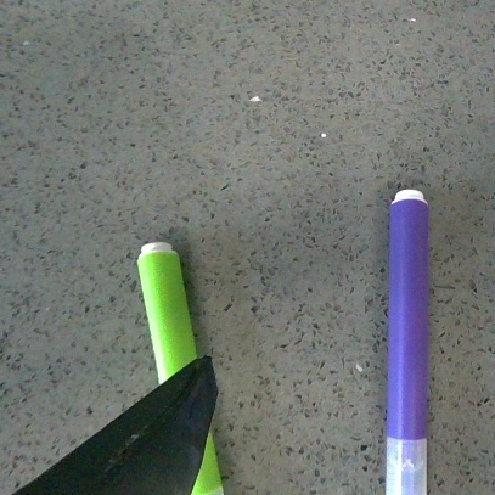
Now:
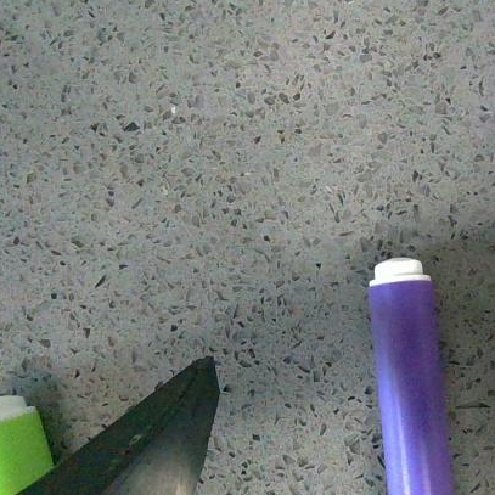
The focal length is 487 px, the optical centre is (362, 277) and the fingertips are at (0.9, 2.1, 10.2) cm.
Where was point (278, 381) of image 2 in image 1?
[327, 258]
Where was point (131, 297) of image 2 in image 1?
[243, 198]
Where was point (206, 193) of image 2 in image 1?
[296, 143]
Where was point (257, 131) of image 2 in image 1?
[332, 111]
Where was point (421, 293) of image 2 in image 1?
[422, 210]
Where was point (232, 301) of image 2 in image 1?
[305, 207]
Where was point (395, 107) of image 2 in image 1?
[417, 108]
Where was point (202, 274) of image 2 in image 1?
[288, 189]
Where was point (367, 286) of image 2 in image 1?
[389, 206]
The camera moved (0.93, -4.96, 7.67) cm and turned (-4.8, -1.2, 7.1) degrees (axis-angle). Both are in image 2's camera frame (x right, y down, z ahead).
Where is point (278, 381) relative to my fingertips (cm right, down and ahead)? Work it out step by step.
In image 1: (327, 258)
Lens distortion: small
Corrected for the turn = (327, 258) rotated by (4.8, 1.2, -7.1) degrees = (332, 221)
Parallax in y = 221 − 381 = -160 px
Pixels from centre = 221 − 277 = -56 px
Depth = (focal length × move down − pixels from centre × move ahead) ÷ parallax = (487 × (-4.96) − (-56) × 7.67) ÷ (-160) = (-2415.52 − (-429.52)) ÷ (-160) = -1986 ÷ (-160) = 12.4 cm
Right of the camera = (x − centre x) × depth ÷ focal length = (278 − 362) × 12.4 ÷ 487 = -2.1 cm
Down from the camera = (y − centre y) × depth ÷ focal length = (381 − 277) × 12.4 ÷ 487 = 2.6 cm
Offset = (right, down, depth) − fingertips = (-2.1, 2.6, 12.4) − (0.9, 2.1, 10.2) = (-3.0, 0.5, 2.2) cm
Would closing now pinch that exact spot? no
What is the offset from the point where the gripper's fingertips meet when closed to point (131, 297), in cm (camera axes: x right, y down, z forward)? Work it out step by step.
In image 1: (243, 198)
Lens distortion: small
Corrected for the turn = (243, 198) rotated by (4.8, 1.2, -7.1) degrees = (240, 171)
Parallax in y = 171 − 297 = -126 px
Pixels from centre = 171 − 277 = -106 px
Depth = (focal length × move down − pixels from centre × move ahead) ÷ parallax = (487 × (-4.96) − (-106) × 7.67) ÷ (-126) = (-2415.52 − (-813.02)) ÷ (-126) = -1602.5 ÷ (-126) = 12.7 cm
Right of the camera = (x − centre x) × depth ÷ focal length = (131 − 362) × 12.7 ÷ 487 = -6.0 cm
Down from the camera = (y − centre y) × depth ÷ focal length = (297 − 277) × 12.7 ÷ 487 = 0.5 cm
Offset = (right, down, depth) − fingertips = (-6.0, 0.5, 12.7) − (0.9, 2.1, 10.2) = (-6.9, -1.6, 2.5) cm
Would closing now pinch that exact spot? no
